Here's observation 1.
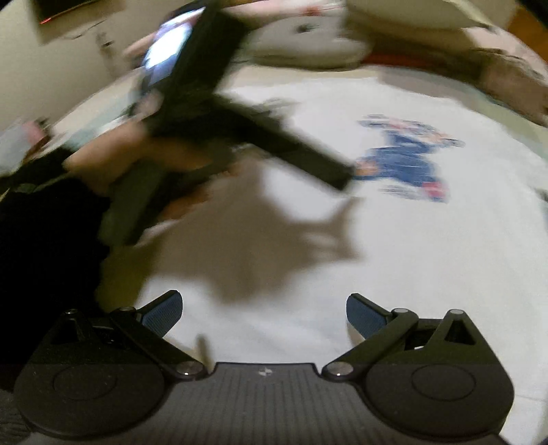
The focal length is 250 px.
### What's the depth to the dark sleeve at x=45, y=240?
14.2 centimeters

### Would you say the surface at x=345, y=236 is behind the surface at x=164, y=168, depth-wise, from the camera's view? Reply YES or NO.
YES

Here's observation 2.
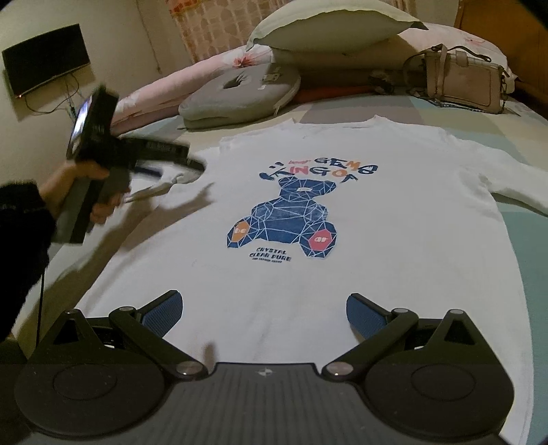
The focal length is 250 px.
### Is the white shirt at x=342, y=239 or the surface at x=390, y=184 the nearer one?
the white shirt at x=342, y=239

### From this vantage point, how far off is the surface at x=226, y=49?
202.3 centimeters

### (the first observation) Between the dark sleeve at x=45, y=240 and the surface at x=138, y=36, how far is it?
222.8 centimeters

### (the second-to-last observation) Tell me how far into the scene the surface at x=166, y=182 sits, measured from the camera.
16.6 centimeters

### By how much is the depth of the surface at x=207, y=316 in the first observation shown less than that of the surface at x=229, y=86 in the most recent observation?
44.4 centimeters

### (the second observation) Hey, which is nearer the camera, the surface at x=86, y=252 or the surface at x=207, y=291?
the surface at x=207, y=291

